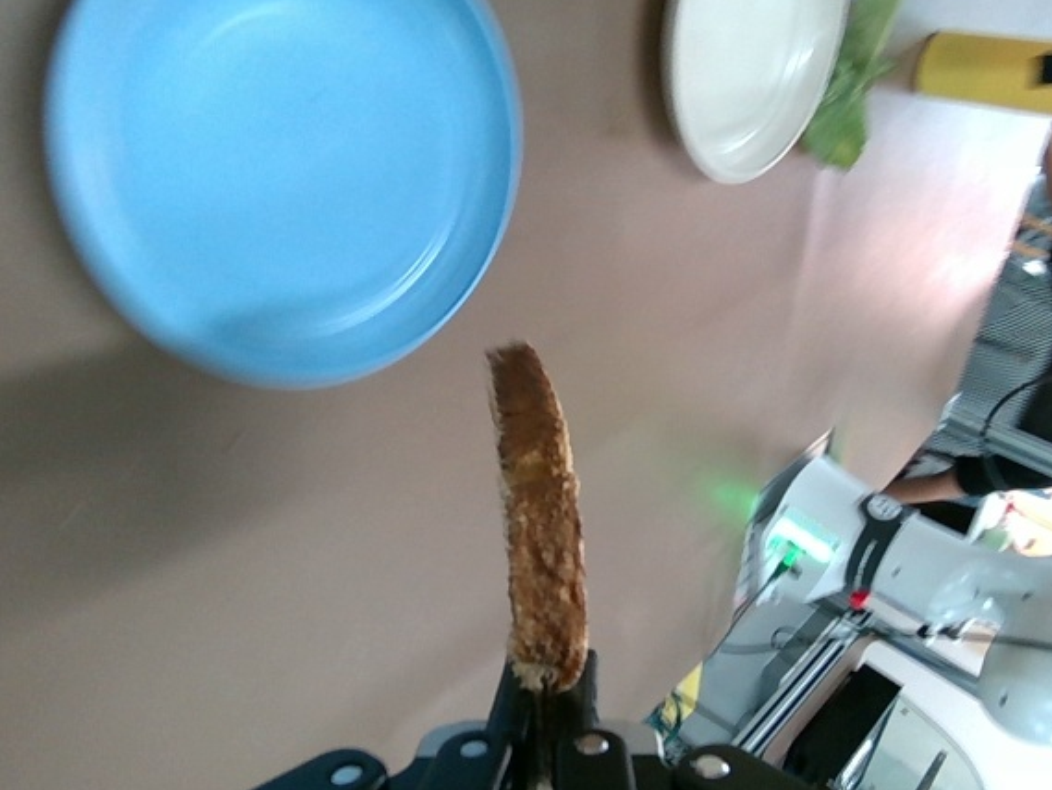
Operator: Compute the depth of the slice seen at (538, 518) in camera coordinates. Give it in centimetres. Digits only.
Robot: 14.0
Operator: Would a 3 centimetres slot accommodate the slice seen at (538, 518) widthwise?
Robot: yes
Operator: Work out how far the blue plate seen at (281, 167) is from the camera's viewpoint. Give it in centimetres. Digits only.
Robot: 31.1
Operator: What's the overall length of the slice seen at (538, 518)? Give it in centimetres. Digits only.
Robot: 7.3
